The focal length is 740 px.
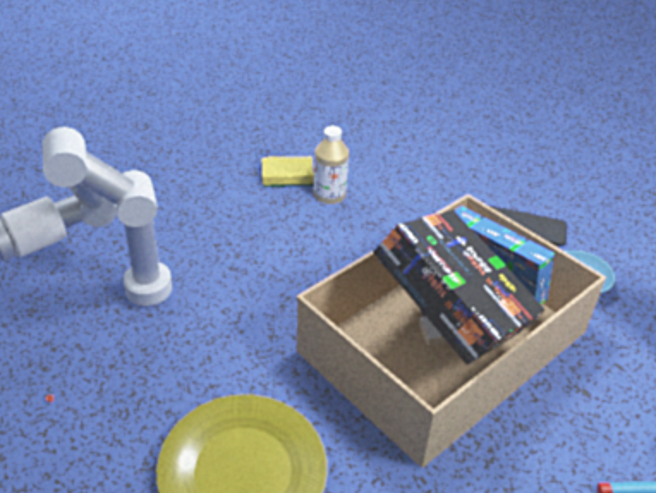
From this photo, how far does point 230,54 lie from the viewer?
188.4 cm

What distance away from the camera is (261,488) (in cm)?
97.7

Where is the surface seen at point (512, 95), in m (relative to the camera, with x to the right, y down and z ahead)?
(0.436, -0.358, 1.771)

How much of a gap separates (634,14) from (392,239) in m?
1.509

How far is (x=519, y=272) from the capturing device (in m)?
1.157

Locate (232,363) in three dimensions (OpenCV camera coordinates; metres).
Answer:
(-0.146, 0.177, 1.132)

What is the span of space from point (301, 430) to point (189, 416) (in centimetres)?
15.6

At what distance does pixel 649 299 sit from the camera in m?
1.278

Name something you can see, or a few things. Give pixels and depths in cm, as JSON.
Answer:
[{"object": "plate", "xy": [241, 471], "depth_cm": 99.4}, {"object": "marker", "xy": [646, 488], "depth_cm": 99.8}, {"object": "sponge", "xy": [287, 172], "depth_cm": 145.8}]

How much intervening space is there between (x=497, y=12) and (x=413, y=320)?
125.1cm

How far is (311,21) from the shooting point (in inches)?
80.51

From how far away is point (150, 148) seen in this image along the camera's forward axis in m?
1.550

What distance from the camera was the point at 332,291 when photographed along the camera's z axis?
3.704 ft

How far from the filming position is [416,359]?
3.780 feet
